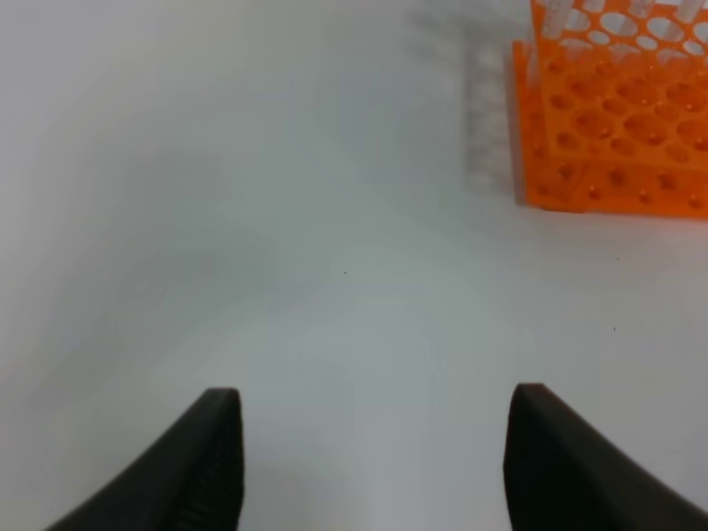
Of the surface at (313, 120) and the surface at (572, 335), the one nearer the lens is the surface at (572, 335).
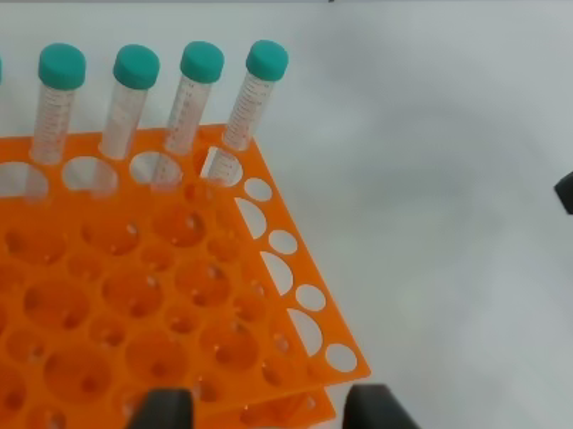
Of the surface at (440, 151) and the surface at (185, 375), the one nearer the lens is the surface at (185, 375).
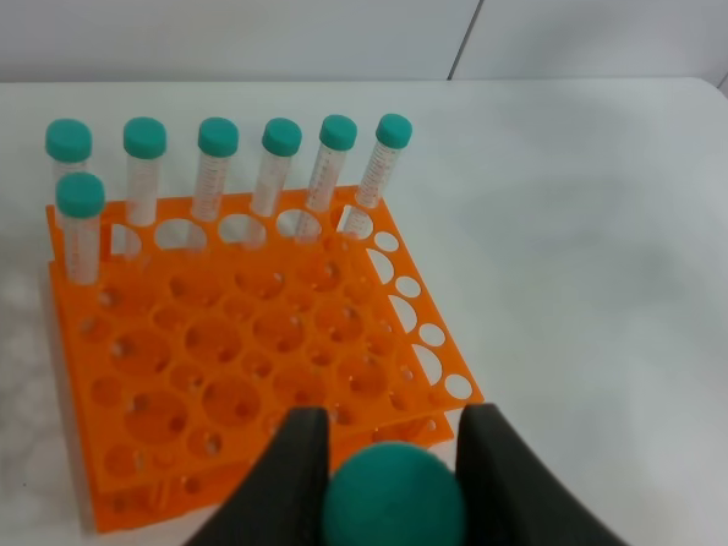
Of the surface at (441, 380) and the surface at (546, 400), the one nearer the lens is the surface at (441, 380).
